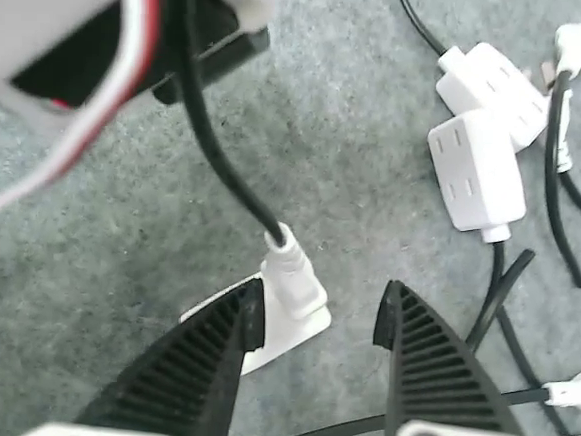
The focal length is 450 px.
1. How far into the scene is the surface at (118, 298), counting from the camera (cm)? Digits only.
16.8
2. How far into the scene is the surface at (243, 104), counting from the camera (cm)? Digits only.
19.4
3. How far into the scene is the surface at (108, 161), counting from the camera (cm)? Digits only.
17.6
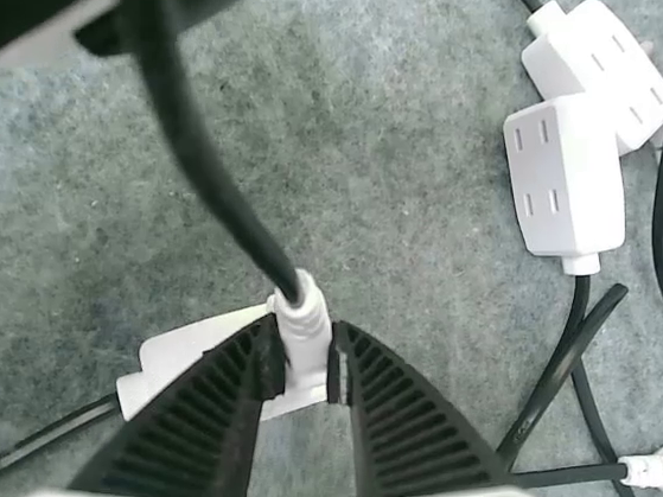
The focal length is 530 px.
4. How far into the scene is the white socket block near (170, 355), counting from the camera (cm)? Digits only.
13.6
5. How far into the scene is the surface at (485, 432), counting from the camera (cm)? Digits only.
18.0
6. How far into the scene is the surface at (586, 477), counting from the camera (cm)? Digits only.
18.3
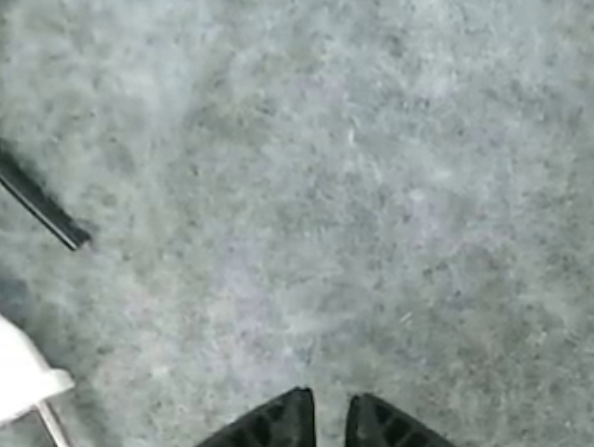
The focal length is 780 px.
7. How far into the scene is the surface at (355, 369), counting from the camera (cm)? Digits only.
14.5
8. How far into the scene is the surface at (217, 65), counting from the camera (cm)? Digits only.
14.7
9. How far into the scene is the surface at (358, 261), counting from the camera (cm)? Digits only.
14.6
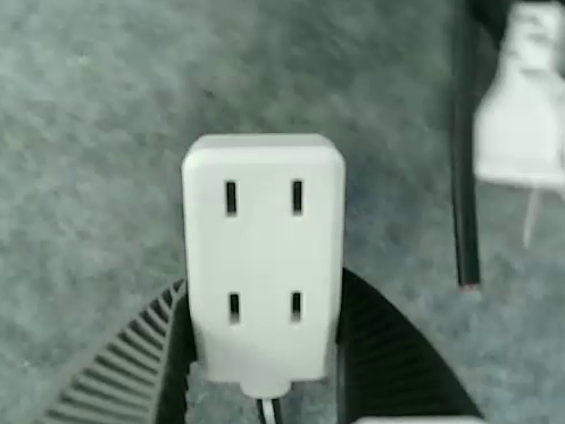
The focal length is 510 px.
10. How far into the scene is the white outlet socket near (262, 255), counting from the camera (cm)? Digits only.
9.9
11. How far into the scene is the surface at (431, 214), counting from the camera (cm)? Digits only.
13.6
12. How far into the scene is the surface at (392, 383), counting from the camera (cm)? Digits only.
8.7
